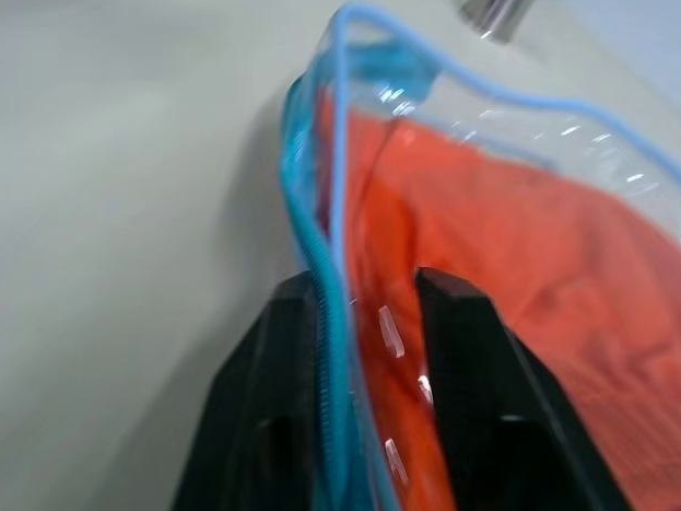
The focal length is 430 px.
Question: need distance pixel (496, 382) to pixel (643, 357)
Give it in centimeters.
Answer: 11 centimeters

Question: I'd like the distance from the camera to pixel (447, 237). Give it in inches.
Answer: 5 inches

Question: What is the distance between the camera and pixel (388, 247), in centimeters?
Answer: 12 centimeters

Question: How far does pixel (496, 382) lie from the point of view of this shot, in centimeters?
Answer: 6 centimeters

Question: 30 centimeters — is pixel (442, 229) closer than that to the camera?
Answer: yes

